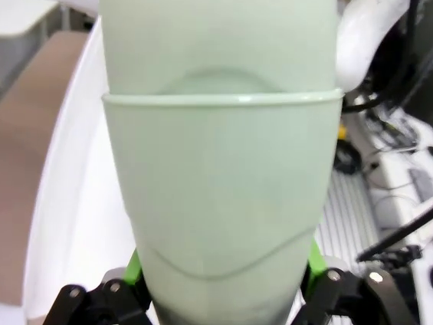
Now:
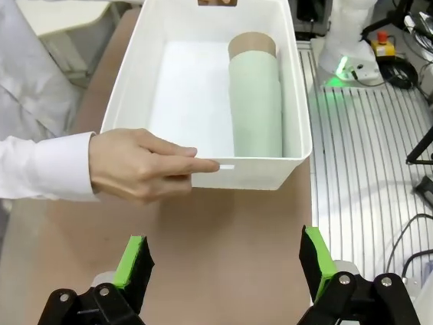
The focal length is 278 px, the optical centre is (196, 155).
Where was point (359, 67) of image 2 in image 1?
hidden
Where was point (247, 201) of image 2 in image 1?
hidden
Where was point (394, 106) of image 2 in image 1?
[337, 193]
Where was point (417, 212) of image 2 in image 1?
hidden
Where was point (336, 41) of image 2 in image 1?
hidden
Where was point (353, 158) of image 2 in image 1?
hidden
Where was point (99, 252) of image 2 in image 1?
out of view
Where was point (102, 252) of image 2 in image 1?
out of view
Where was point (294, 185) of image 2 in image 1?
hidden
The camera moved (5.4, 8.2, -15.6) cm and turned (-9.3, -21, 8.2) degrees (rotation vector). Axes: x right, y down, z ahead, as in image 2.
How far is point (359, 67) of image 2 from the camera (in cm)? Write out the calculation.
In image 1: hidden, so can't triangulate
Depth by eye ≈ 77.0 cm
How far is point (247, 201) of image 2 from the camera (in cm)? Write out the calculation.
In image 1: hidden, so can't triangulate
Depth by eye ≈ 53.4 cm
